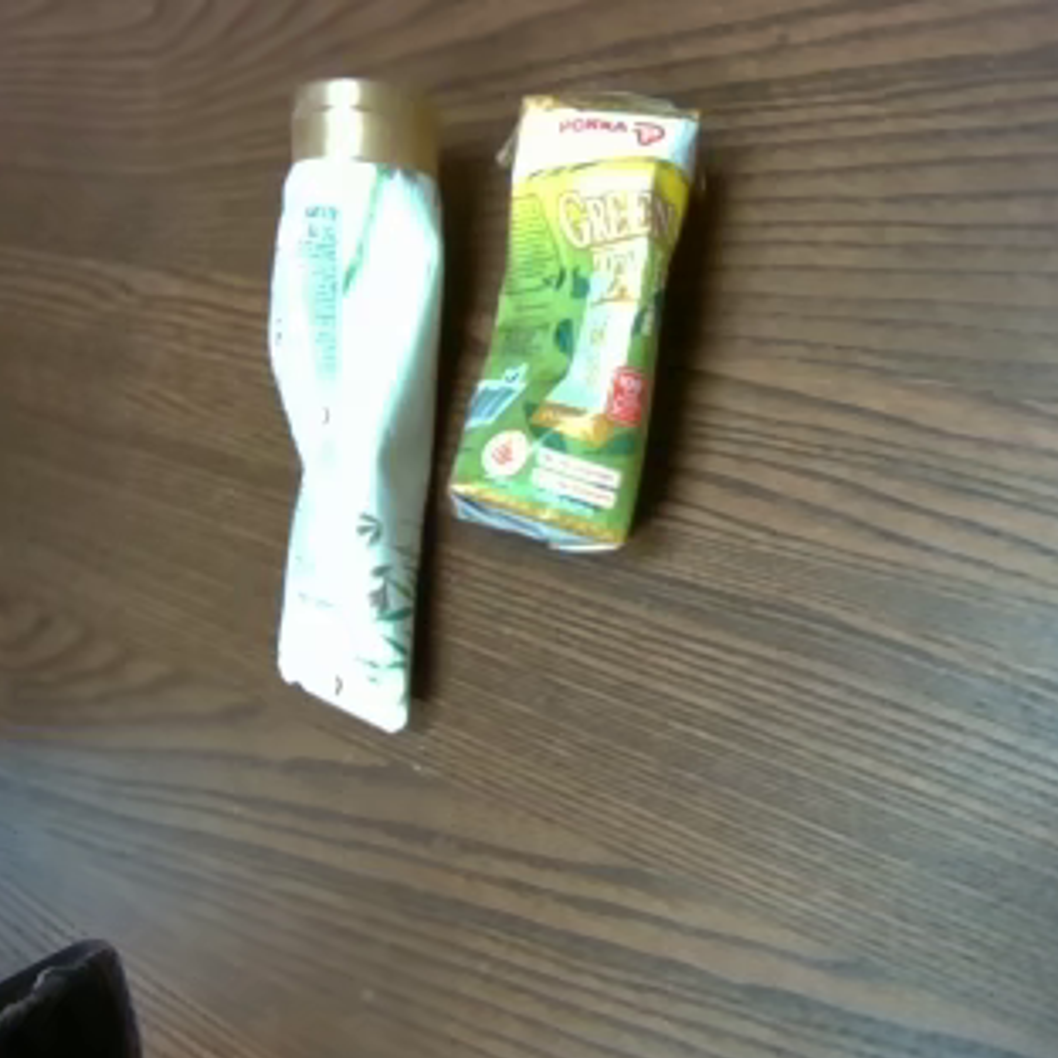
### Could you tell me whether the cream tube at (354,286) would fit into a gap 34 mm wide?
no

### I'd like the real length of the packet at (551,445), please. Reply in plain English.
The length of the packet at (551,445) is about 132 mm.

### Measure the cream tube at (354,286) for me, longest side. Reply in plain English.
In real life, the cream tube at (354,286) is about 210 mm long.

